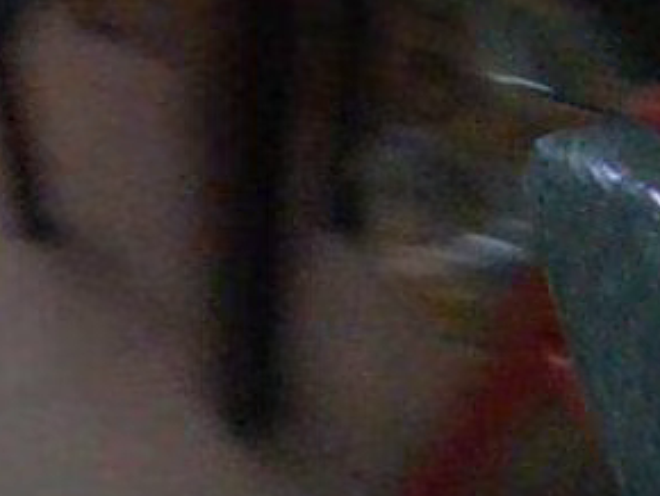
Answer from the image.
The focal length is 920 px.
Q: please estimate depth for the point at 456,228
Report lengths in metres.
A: 0.927 metres.
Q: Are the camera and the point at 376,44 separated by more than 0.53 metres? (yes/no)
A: Yes.
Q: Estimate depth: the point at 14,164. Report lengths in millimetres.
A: 923 millimetres.
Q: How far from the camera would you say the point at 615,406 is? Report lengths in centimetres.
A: 9.0 centimetres.
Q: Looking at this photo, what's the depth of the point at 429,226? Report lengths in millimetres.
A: 948 millimetres.
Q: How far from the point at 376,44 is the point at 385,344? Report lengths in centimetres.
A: 30.2 centimetres.
